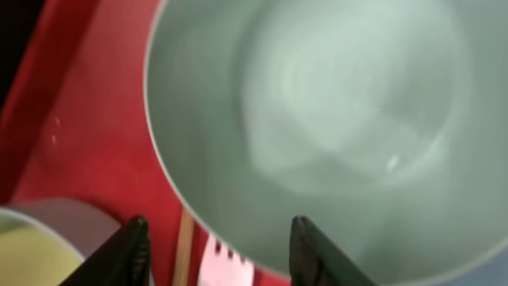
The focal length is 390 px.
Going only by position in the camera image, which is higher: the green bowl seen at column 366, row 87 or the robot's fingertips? the green bowl seen at column 366, row 87
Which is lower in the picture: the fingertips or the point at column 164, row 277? the point at column 164, row 277
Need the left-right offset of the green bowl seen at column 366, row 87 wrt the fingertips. 5.7cm to the right
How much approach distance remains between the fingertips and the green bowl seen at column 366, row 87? 6.4cm
